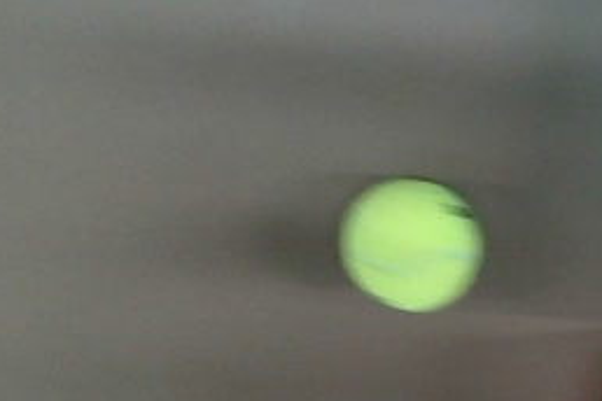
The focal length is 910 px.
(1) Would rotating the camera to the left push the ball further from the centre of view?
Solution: yes
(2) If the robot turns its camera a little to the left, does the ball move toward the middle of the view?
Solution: no
